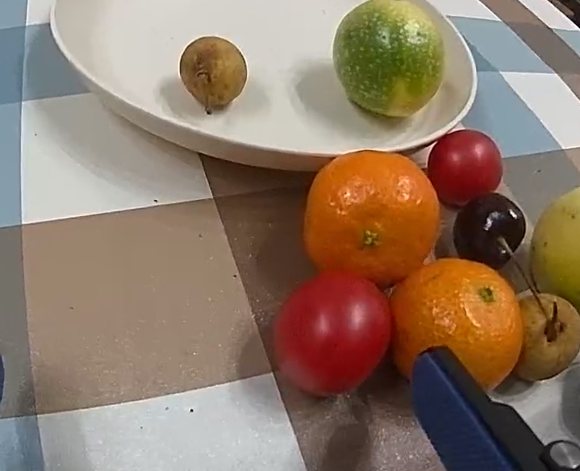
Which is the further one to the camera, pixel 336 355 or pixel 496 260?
pixel 496 260

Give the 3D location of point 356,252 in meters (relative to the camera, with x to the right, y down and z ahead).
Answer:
(0.018, 0.005, 0.137)

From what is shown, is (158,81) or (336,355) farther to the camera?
(158,81)

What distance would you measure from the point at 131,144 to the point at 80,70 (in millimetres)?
35

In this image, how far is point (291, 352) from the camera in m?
0.12

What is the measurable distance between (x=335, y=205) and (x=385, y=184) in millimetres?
15

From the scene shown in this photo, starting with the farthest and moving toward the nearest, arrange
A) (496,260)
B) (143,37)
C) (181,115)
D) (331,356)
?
(143,37), (181,115), (496,260), (331,356)

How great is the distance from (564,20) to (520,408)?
39.4 cm

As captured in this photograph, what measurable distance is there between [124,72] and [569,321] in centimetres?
19.6

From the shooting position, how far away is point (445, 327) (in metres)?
0.12

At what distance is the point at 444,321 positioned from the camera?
12.3 cm

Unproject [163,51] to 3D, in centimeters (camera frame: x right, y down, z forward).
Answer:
(-5.6, -8.4, 21.1)

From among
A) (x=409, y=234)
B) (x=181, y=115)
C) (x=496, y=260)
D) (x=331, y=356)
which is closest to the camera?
(x=331, y=356)

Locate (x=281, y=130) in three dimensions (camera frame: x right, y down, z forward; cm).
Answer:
(-0.3, -4.1, 19.3)

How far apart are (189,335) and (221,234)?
0.04m

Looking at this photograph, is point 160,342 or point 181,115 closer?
point 160,342

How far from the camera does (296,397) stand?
0.14 m

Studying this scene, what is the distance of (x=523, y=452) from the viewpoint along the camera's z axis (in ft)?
0.24

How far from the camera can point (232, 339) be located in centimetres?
14.2

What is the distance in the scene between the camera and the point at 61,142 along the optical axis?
17.1cm

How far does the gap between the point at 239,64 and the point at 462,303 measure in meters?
0.12

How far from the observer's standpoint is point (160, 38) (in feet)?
0.71

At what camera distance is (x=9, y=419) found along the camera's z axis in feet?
0.36
